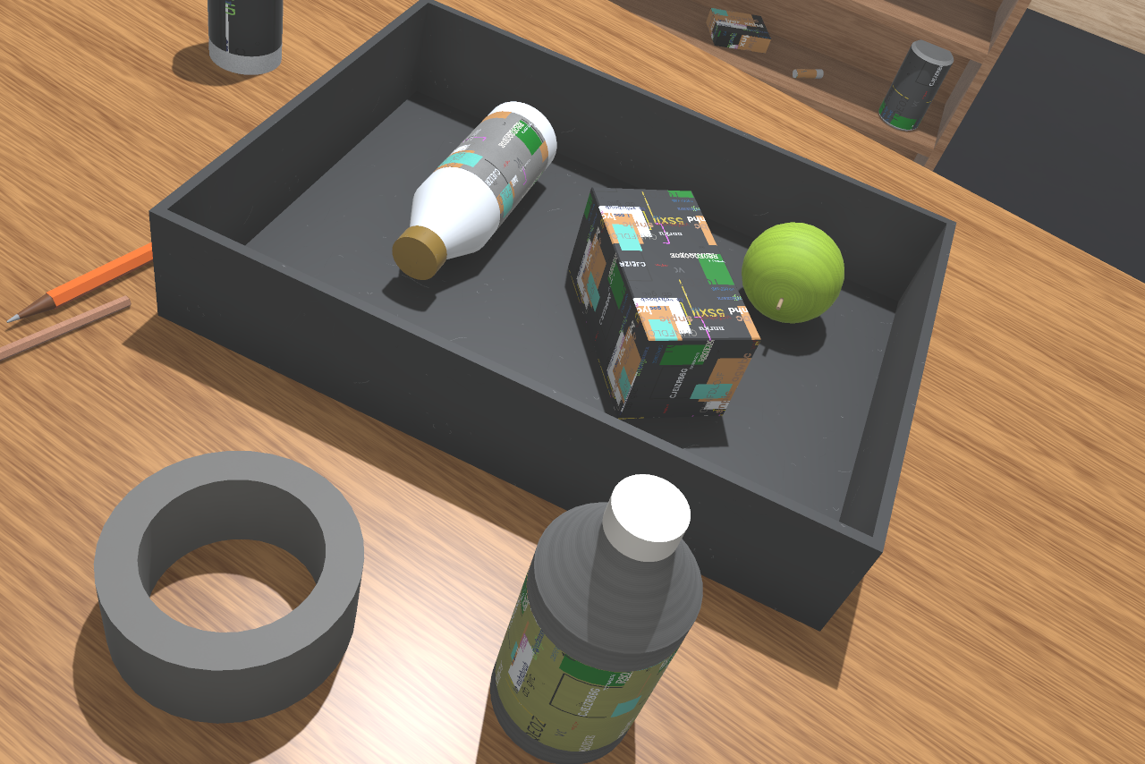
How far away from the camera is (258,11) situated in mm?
723

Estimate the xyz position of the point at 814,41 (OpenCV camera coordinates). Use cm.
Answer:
(39.9, -56.1, 171.6)

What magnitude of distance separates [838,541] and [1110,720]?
192 mm

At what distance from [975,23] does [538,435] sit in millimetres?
1308

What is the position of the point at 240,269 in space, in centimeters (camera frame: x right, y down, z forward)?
(-17.0, -5.7, 53.3)

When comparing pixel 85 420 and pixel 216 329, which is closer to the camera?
pixel 85 420

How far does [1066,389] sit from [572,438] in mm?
399

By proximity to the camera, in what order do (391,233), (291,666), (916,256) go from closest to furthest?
(291,666) → (391,233) → (916,256)

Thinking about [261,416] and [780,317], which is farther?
[780,317]

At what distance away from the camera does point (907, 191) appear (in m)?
0.850

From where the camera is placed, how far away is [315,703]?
45.6cm

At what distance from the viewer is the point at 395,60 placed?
724 millimetres

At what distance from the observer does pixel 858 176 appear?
2.785 feet

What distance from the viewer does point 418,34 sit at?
74.1 centimetres

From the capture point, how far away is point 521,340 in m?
0.631

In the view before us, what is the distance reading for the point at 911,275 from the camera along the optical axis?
0.726 meters

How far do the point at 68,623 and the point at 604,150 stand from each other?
0.473m
